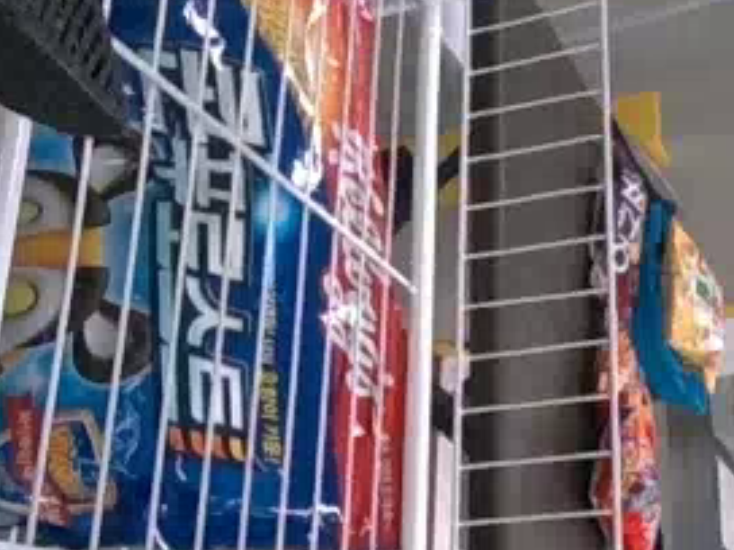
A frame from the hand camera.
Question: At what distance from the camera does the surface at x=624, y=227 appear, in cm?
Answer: Looks like 142.9 centimetres.

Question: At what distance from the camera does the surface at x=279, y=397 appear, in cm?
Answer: Looks like 46.7 centimetres.

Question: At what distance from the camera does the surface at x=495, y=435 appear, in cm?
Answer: Looks like 106.3 centimetres.

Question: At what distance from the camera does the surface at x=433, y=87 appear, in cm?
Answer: Looks like 57.5 centimetres.

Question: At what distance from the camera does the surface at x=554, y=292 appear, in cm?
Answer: Looks like 126.4 centimetres.

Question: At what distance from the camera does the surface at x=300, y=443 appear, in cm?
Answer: Looks like 46.6 centimetres.

